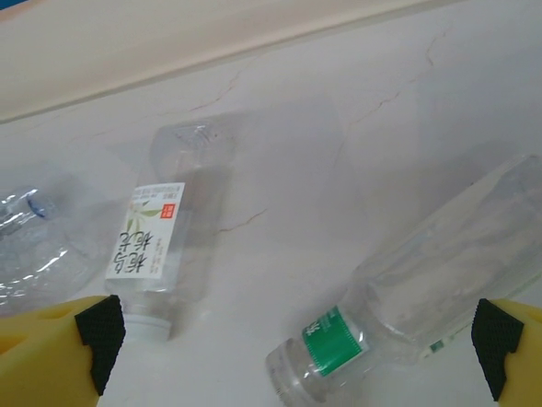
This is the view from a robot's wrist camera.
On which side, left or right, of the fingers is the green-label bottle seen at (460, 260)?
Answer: right
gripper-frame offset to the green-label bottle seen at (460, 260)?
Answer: right: 0.089m, down: 0.052m, forward: 0.089m
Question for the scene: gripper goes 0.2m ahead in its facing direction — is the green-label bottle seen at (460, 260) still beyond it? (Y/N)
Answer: N
